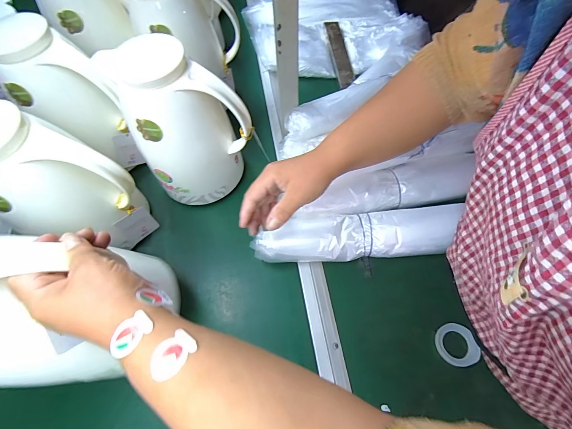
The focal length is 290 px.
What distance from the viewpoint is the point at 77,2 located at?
51.1 centimetres

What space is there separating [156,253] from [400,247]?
416mm

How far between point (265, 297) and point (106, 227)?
0.270 metres

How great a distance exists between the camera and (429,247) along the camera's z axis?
0.471 metres

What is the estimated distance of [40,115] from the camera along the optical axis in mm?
448

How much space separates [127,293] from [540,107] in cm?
34.0

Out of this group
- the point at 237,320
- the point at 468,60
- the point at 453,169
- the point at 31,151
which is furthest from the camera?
the point at 453,169

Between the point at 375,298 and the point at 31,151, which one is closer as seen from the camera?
the point at 31,151

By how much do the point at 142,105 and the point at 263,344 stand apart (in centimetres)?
37.5

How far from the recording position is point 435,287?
466mm

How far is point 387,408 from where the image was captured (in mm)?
403

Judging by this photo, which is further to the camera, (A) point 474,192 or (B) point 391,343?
(B) point 391,343

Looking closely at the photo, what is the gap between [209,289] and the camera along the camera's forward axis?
0.488m

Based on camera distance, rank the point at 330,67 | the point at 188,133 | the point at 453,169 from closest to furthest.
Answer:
the point at 188,133 → the point at 453,169 → the point at 330,67

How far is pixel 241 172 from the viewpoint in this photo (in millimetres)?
547

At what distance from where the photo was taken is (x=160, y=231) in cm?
53.3

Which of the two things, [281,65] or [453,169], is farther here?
[453,169]

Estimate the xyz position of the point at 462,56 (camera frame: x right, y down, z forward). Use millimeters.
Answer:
(184, -165, 307)

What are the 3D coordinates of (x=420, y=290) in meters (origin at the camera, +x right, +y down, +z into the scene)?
(0.215, 0.122, 0.469)

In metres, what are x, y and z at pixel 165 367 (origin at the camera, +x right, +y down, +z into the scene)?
(-0.078, 0.099, 0.192)

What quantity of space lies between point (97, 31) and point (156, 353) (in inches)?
24.34

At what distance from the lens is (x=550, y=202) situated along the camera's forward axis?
0.714 feet

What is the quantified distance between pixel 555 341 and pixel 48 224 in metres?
0.553
